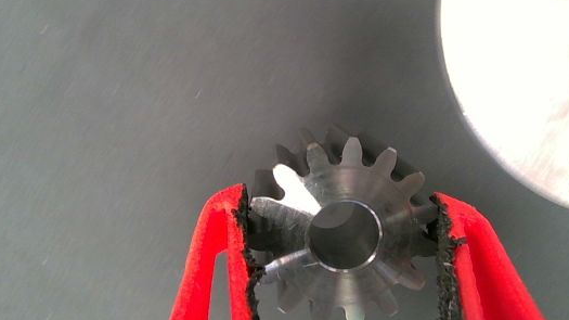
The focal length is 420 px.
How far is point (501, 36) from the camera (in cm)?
13.6
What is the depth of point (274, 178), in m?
0.093
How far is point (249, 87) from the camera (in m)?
0.145
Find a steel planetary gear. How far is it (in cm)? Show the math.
Position in the image: (340, 237)
Opposite edges: (341, 308), (346, 133)
Size in pixels = sqrt((346 - 341)^2 + (308 - 133)^2) = 175 px
Physical size: about 3.6 cm
Depth = focal length * physical size / size in pixels = 420 * 3.6 / 175 = 8.6 cm
